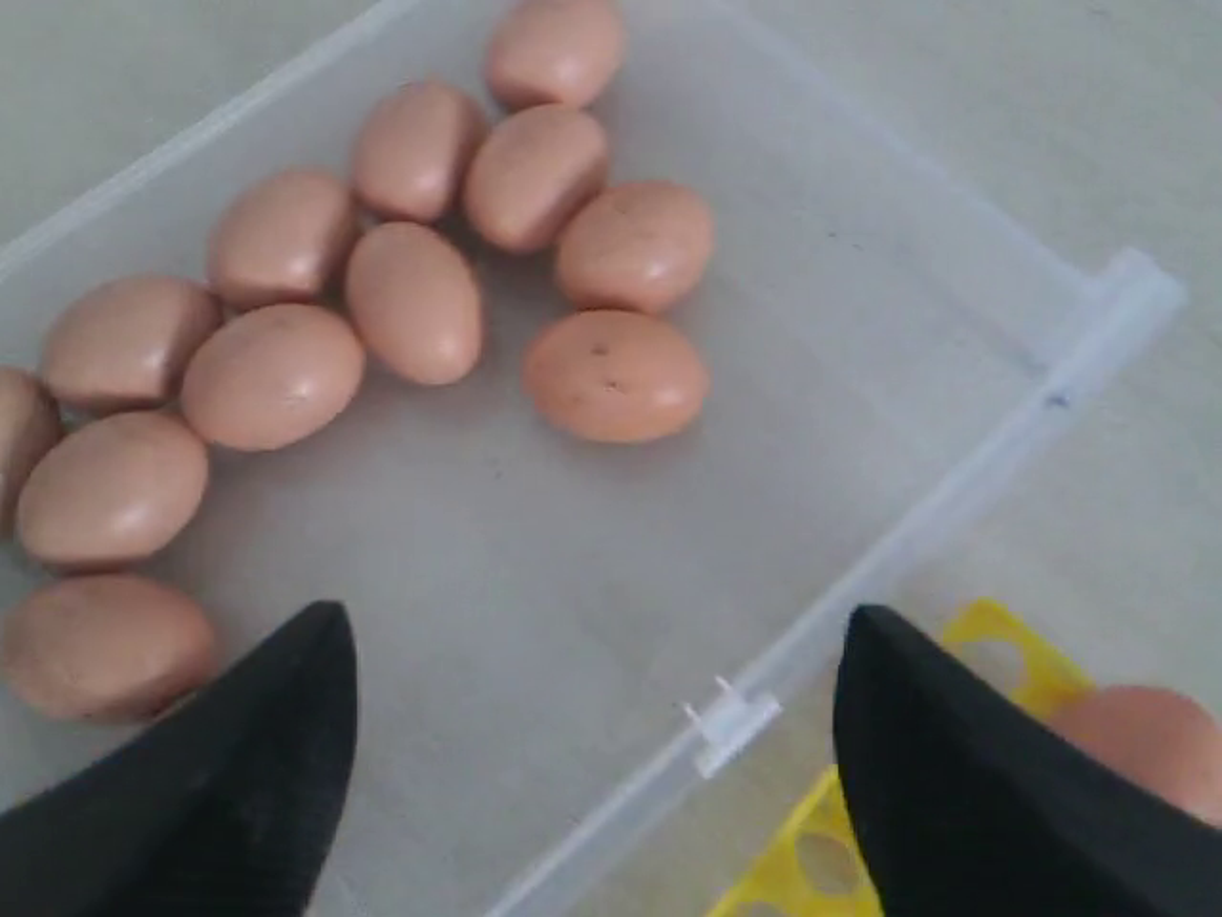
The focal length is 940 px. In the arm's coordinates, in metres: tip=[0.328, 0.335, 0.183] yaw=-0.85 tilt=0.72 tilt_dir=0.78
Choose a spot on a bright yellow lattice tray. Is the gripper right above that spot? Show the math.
Bright yellow lattice tray: pixel (808, 874)
Where the gripper would land: (618, 730)
Gap right in the image ≈ 0.056 m
Gap up in the image ≈ -0.038 m
Image right, in the arm's axes = (cos(yaw), sin(yaw)) = (cos(-0.85), sin(-0.85)) = (0.660, -0.751)
Image up, in the arm's axes = (-sin(yaw), cos(yaw)) = (0.751, 0.660)
Move = gap right * image right + gap up * image up = 0.056 * (0.660, -0.751) + (-0.038) * (0.751, 0.660) = (0.008, -0.067) m
New position = tip + move = (0.328, 0.335) + (0.008, -0.067) = (0.336, 0.268) m
Length of the move = sqrt(0.008^2 + (-0.067)^2) = 0.067 m
Lined up (within 0.02 m)? 0.067 >= 0.02, so no
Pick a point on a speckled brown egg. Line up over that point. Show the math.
Speckled brown egg: pixel (100, 648)
Where the gripper would land: (618, 730)
Gap right in the image ≈ -0.139 m
Gap up in the image ≈ 0.018 m
Image right, in the arm's axes = (cos(yaw), sin(yaw)) = (cos(-0.85), sin(-0.85)) = (0.660, -0.751)
Image up, in the arm's axes = (-sin(yaw), cos(yaw)) = (0.751, 0.660)
Move = gap right * image right + gap up * image up = -0.139 * (0.660, -0.751) + 0.018 * (0.751, 0.660) = (-0.078, 0.116) m
New position = tip + move = (0.328, 0.335) + (-0.078, 0.116) = (0.250, 0.451) m
Length of the move = sqrt((-0.078)^2 + 0.116^2) = 0.140 m
Lined up already (within 0.02 m)? 0.140 >= 0.02, so no
